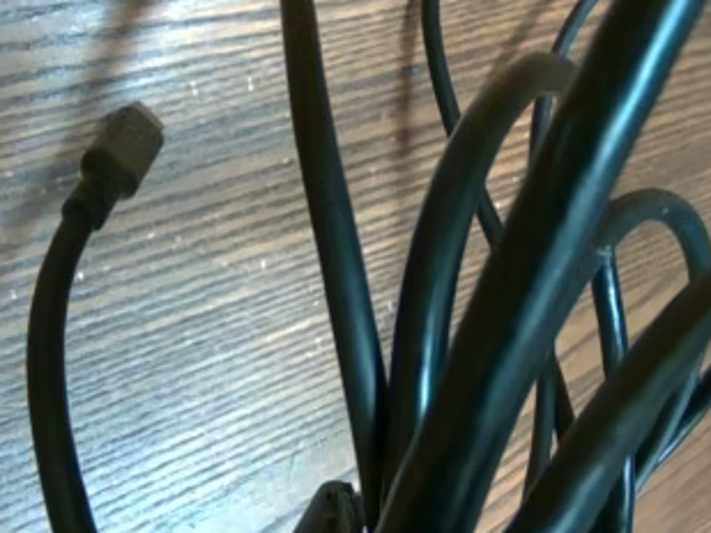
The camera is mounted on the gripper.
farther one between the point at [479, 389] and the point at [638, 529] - the point at [638, 529]
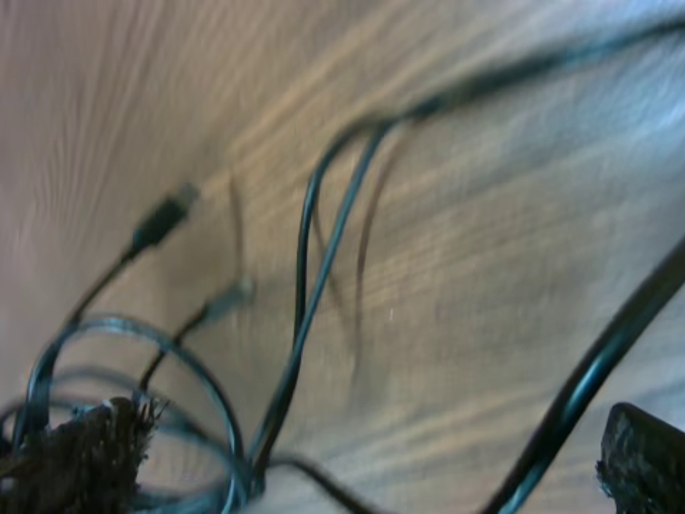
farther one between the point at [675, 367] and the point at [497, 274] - the point at [497, 274]
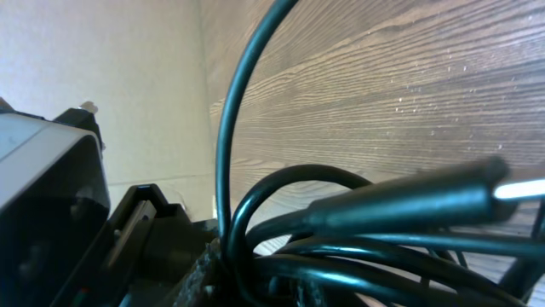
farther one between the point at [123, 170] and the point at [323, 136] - the point at [123, 170]
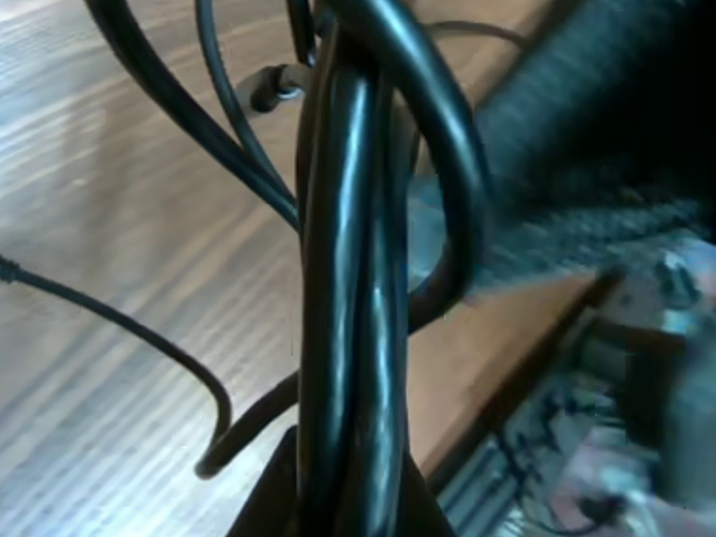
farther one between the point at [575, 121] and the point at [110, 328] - the point at [110, 328]
